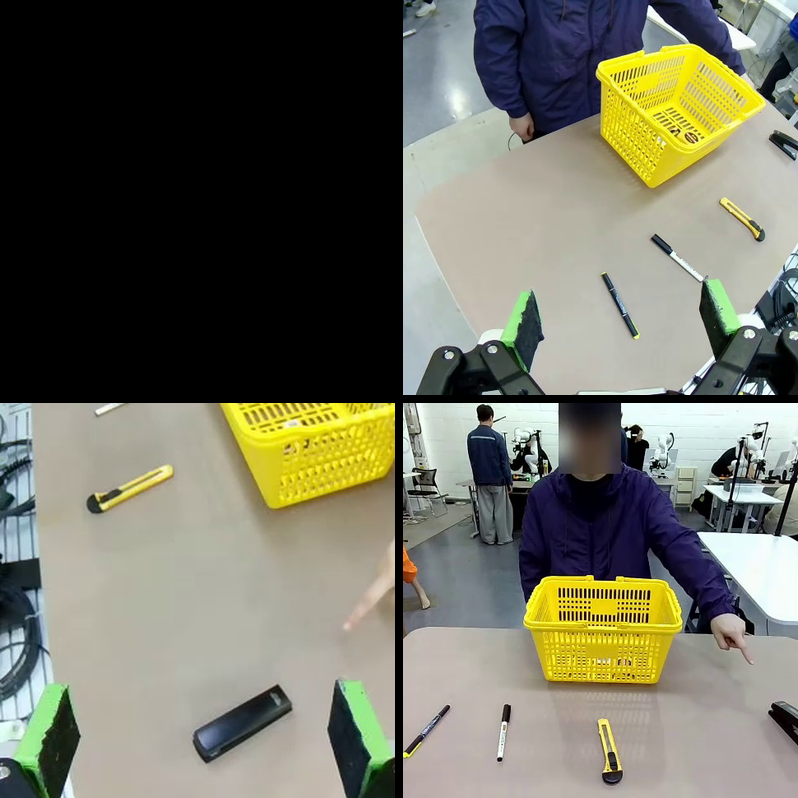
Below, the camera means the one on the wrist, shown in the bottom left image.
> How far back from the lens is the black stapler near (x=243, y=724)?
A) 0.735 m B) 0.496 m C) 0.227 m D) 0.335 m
B)
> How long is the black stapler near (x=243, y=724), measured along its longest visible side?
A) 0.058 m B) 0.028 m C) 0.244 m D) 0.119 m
D)
